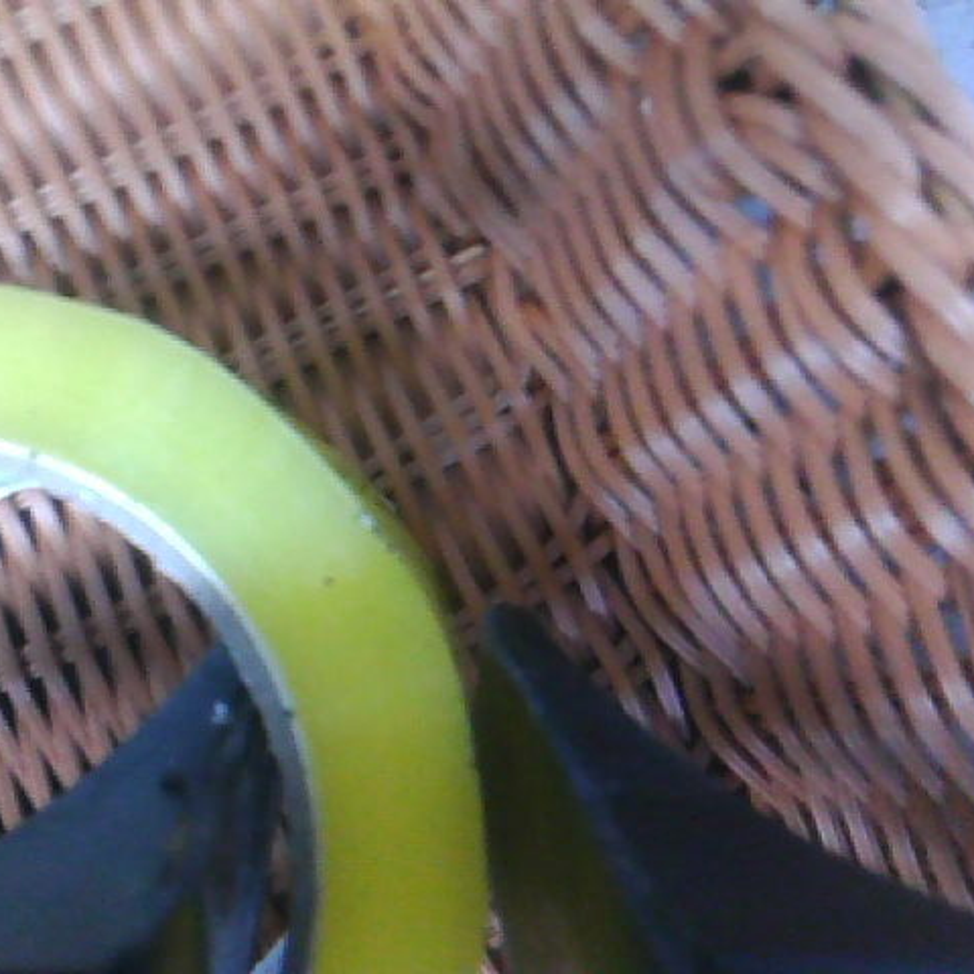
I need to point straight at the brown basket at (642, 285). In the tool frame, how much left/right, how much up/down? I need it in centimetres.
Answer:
right: 3.3 cm, up: 4.7 cm
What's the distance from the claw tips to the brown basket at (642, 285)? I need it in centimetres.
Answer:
6.2 cm
